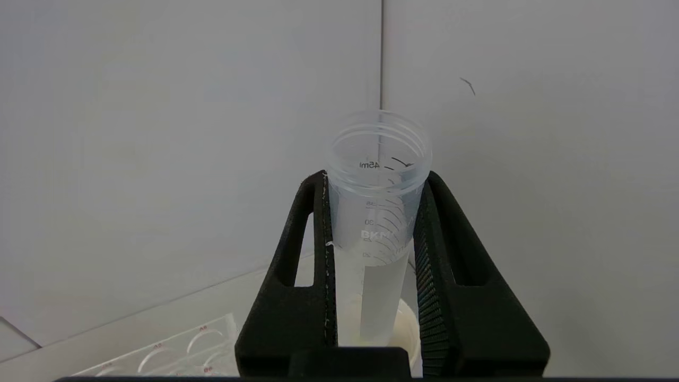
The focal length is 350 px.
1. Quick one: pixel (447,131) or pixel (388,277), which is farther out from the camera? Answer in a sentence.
Of the pair pixel (388,277) and pixel (447,131), the one farther out is pixel (447,131).
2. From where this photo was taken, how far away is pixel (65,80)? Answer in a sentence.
The camera sees pixel (65,80) at a depth of 0.237m.
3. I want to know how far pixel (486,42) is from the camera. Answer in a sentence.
Looking through the camera, pixel (486,42) is about 0.203m away.
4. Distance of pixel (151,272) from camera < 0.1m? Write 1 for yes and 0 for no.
0
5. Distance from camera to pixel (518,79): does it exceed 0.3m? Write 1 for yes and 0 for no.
0
